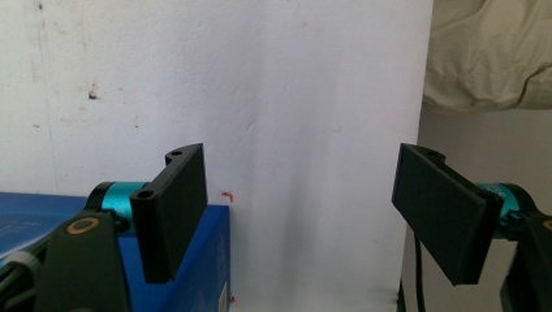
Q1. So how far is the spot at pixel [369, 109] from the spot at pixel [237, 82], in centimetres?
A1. Roughly 10.2 centimetres.

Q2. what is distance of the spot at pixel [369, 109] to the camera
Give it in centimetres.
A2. Maybe 21.3 centimetres.

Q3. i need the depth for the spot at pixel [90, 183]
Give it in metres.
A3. That's 0.242 metres.

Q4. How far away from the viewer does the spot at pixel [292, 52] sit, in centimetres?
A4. Looks like 21.0 centimetres.

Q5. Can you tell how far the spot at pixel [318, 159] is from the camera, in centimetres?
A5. Looks like 22.3 centimetres.

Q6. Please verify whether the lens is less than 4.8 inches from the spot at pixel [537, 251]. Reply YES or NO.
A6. YES.

